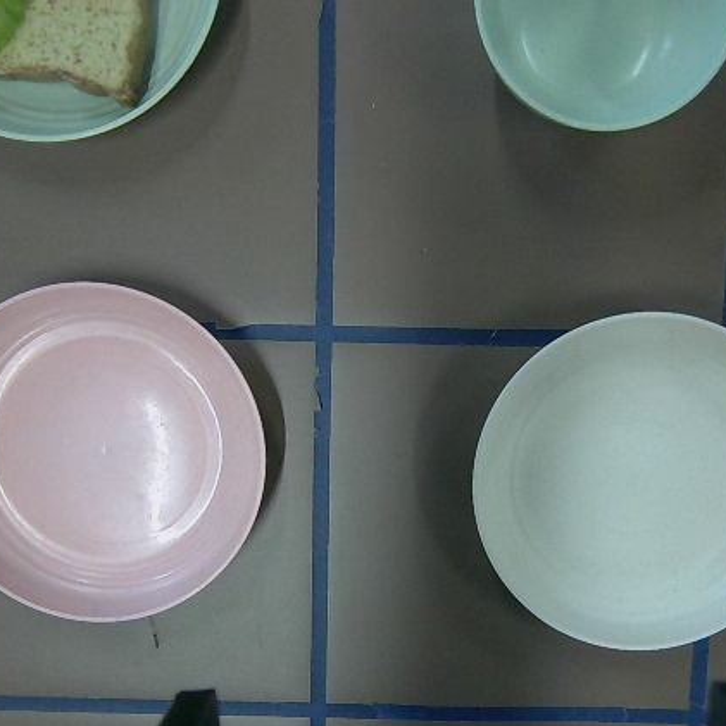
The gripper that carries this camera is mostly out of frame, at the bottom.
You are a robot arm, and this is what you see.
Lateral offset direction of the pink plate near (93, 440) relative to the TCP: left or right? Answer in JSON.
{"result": "left"}
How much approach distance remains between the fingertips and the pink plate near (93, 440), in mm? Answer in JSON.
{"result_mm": 335}
